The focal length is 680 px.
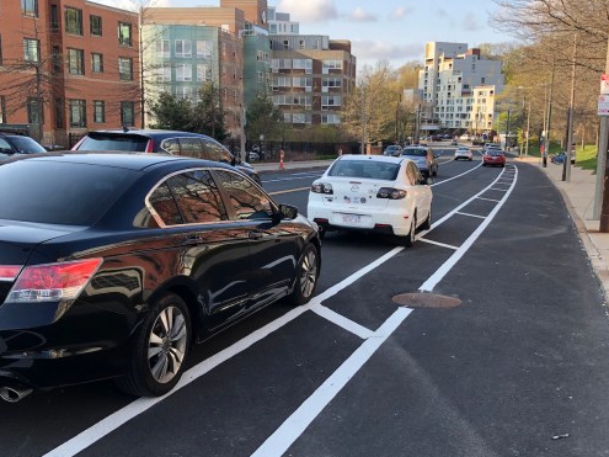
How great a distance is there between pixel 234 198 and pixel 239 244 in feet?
1.66

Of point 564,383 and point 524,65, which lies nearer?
point 564,383

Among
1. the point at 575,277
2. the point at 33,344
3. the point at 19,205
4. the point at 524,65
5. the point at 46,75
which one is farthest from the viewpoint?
the point at 46,75

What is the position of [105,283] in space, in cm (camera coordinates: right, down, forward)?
(-120, 34, 416)

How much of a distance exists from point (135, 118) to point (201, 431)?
5825cm

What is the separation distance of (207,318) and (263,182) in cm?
2083

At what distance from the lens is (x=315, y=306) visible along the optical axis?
24.5 ft

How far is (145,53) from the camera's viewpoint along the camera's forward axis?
73962mm

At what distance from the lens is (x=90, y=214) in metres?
4.54

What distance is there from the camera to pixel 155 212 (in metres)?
4.87

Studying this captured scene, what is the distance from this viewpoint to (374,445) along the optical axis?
4156mm

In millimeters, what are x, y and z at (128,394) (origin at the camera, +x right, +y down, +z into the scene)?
(-1192, 1129, 4646)

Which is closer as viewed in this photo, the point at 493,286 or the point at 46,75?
the point at 493,286

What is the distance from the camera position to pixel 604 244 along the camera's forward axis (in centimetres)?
1257

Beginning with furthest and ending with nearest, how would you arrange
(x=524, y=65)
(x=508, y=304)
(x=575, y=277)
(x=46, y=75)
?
(x=46, y=75) → (x=524, y=65) → (x=575, y=277) → (x=508, y=304)

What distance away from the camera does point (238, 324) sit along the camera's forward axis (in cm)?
665

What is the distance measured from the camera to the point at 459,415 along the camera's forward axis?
463 cm

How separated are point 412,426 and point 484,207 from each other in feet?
54.2

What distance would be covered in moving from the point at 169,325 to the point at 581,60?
90.1 feet

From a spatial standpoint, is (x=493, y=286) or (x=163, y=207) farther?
(x=493, y=286)

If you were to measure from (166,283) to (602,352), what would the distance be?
4.01 meters

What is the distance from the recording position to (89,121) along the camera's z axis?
54015 mm

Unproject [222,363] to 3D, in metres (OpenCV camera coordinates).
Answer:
(-0.67, 1.10, 5.52)
